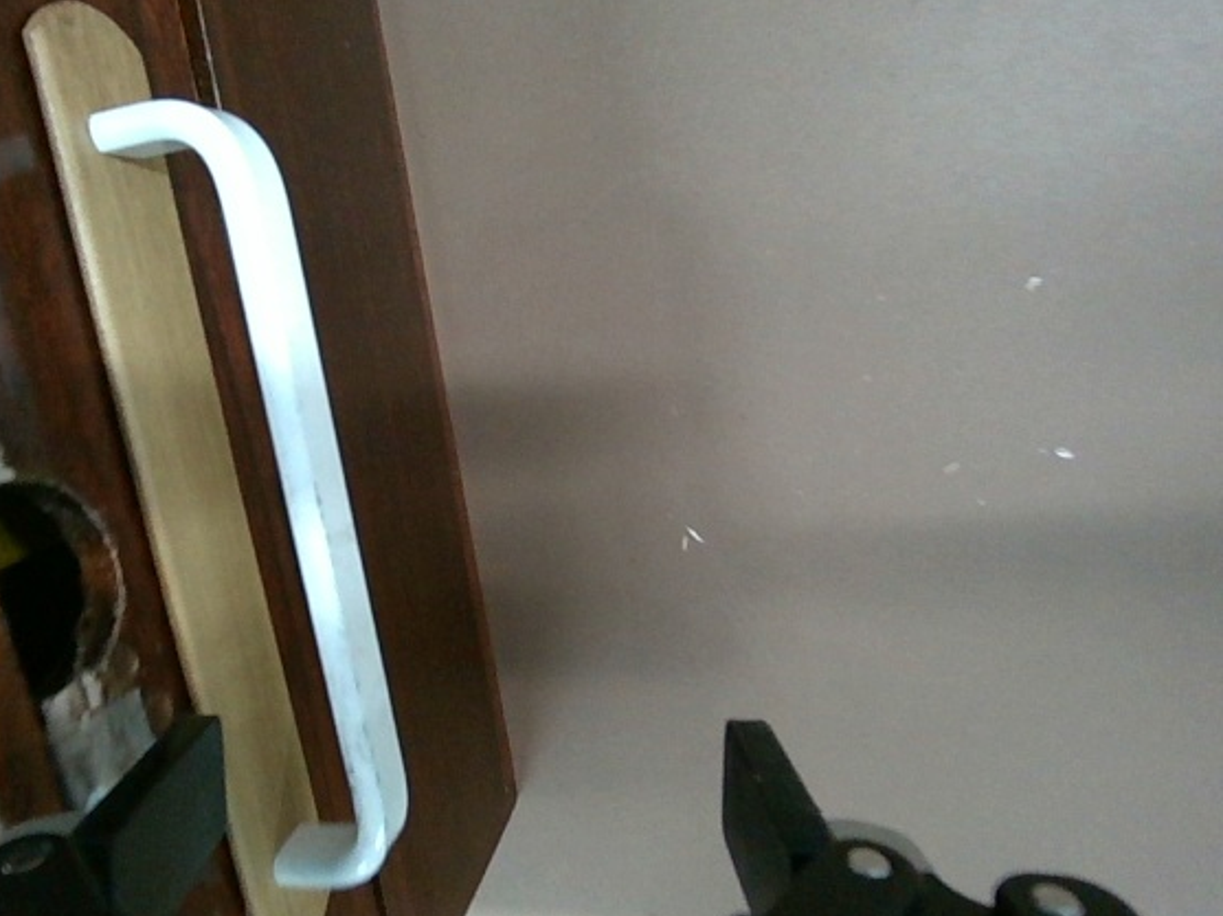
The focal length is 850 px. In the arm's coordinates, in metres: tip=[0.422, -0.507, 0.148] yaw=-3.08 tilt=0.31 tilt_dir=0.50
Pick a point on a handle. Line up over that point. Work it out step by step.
Handle: pixel (328, 853)
Going straight down, the gripper lands at: (619, 520)
Error right in the image ≈ -0.038 m
Error up in the image ≈ -0.032 m
Image right, in the arm's axes = (cos(yaw), sin(yaw)) = (cos(-3.08), sin(-3.08)) = (-0.998, -0.062)
Image up, in the arm's axes = (-sin(yaw), cos(yaw)) = (0.062, -0.998)
Move = error right * image right + error up * image up = -0.038 * (-0.998, -0.062) + (-0.032) * (0.062, -0.998) = (0.036, 0.034) m
New position = tip + move = (0.422, -0.507) + (0.036, 0.034) = (0.458, -0.473) m
Length of the move = sqrt(0.036^2 + 0.034^2) = 0.050 m
Lined up to begin with (within 0.02 m)? 0.050 >= 0.02, so no
